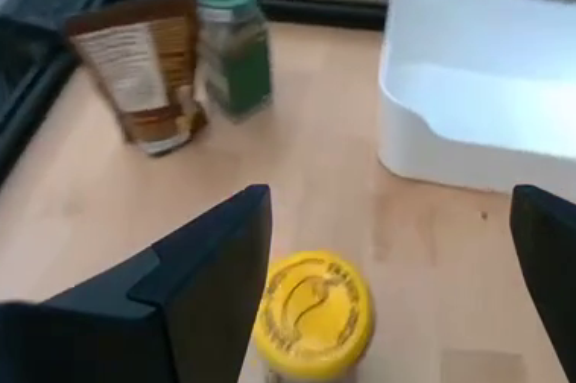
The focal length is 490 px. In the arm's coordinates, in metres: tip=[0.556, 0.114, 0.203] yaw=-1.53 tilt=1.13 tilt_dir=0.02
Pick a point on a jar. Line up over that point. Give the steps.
Jar: at (310, 315)
Where the gripper would land: (364, 364)
Error right in the image ≈ -0.019 m
Error up in the image ≈ 0.017 m
Image right, in the arm's axes = (cos(yaw), sin(yaw)) = (cos(-1.53), sin(-1.53)) = (0.041, -0.999)
Image up, in the arm's axes = (-sin(yaw), cos(yaw)) = (0.999, 0.041)
Move = error right × image right + error up × image up = -0.019 × (0.041, -0.999) + 0.017 × (0.999, 0.041) = (0.016, 0.020) m
Target = tip + move = (0.556, 0.114) + (0.016, 0.020) = (0.572, 0.134) m
Distance to move = √(0.016² + 0.020²) = 0.026 m
Lined up before the move (within 0.02 m)? 0.026 ≥ 0.02, so no
